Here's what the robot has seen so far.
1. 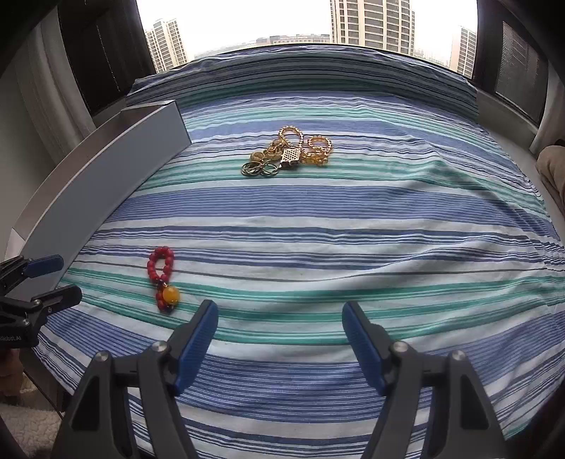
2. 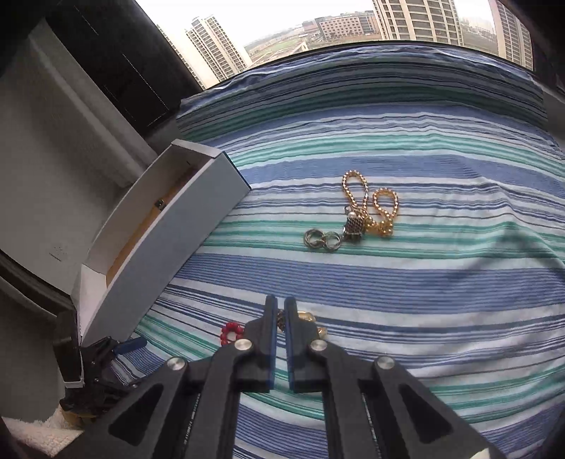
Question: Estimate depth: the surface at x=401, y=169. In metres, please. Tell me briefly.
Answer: 0.293 m or so.

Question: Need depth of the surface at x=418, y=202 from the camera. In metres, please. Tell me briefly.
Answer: I'd estimate 0.258 m.

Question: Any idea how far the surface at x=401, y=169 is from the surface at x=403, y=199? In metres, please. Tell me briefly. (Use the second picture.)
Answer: The distance is about 0.062 m.

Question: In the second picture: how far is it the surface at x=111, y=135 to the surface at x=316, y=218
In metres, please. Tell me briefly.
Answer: Best guess: 0.934 m.

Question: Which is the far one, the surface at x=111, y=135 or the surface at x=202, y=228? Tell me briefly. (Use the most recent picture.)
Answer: I'd go with the surface at x=111, y=135.

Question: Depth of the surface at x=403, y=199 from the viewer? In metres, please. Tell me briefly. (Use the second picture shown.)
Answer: The depth is 0.269 m.

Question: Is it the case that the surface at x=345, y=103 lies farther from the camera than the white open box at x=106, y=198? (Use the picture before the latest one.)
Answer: Yes.

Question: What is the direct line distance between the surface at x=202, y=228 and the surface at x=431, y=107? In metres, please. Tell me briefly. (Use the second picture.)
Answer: About 0.565 m.

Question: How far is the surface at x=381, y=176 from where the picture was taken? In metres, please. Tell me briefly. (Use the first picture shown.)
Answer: 0.263 m, roughly.

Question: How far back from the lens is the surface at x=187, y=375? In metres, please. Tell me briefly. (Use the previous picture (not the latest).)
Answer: About 0.068 m from the camera.

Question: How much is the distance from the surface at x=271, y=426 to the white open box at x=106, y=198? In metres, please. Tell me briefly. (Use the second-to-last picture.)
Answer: Roughly 0.383 m.

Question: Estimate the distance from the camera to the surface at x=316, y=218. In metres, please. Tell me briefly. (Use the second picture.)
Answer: It's roughly 0.315 m from the lens.

